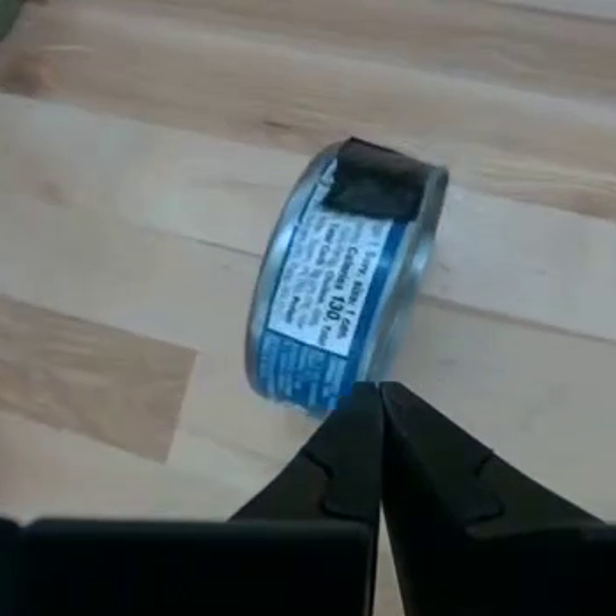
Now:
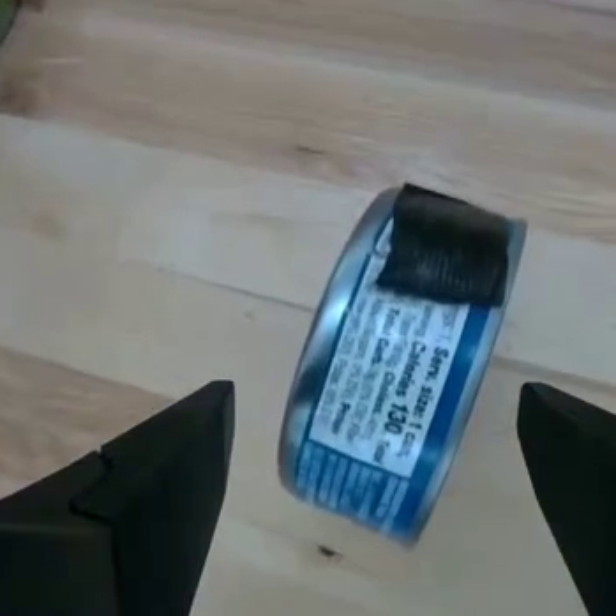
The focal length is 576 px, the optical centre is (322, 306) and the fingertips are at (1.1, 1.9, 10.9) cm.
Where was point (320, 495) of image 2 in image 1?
[278, 382]
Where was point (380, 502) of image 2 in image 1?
[325, 381]
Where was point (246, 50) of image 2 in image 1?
[226, 39]
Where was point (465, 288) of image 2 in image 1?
[389, 207]
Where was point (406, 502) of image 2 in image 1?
[345, 378]
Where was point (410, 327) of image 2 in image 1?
[346, 236]
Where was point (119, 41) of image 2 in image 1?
[114, 31]
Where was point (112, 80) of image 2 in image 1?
[107, 65]
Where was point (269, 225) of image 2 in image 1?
[243, 189]
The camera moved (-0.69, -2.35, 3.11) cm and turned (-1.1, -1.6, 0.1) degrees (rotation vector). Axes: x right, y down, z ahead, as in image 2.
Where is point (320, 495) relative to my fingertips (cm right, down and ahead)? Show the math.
Same point in image 1: (278, 382)
Lens distortion: small
With the camera's turn undone = (278, 382) rotated by (1.1, 1.6, -0.1) degrees = (294, 371)
Parallax in y = 371 - 495 = -124 px
Pixels from centre = 371 - 306 = 65 px
Depth = (focal length × move down - pixels from centre × move ahead) / parallax = (576 × (-2.35) - 65 × 3.11) / (-124) = (-1353.6 - 202.15) / (-124) = -1555.75 / (-124) = 12.5 cm
Right of the camera = (x - centre x) × depth / focal length = (320 - 322) × 12.5 / 576 = 0.0 cm
Down from the camera = (y - centre y) × depth / focal length = (495 - 306) × 12.5 / 576 = 4.1 cm
From the fingertips = (right, down, depth) - fingertips = (0.0, 4.1, 12.5) - (1.1, 1.9, 10.9) = (-1.1, 2.2, 1.6) cm
Between the fingers? no
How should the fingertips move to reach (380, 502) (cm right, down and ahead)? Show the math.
Same point in image 1: (325, 381)
Lens distortion: small
With the camera's turn undone = (325, 381) rotated by (1.1, 1.6, -0.1) degrees = (341, 370)
Parallax in y = 370 - 502 = -132 px
Pixels from centre = 370 - 306 = 64 px
Depth = (focal length × move down - pixels from centre × move ahead) / parallax = (576 × (-2.35) - 64 × 3.11) / (-132) = (-1353.6 - 199.04) / (-132) = -1552.64 / (-132) = 11.8 cm
Right of the camera = (x - centre x) × depth / focal length = (380 - 322) × 11.8 / 576 = 1.2 cm
Down from the camera = (y - centre y) × depth / focal length = (502 - 306) × 11.8 / 576 = 4.0 cm
From the fingertips = (right, down, depth) - fingertips = (1.2, 4.0, 11.8) - (1.1, 1.9, 10.9) = (0.1, 2.1, 0.9) cm
Between the fingers? no
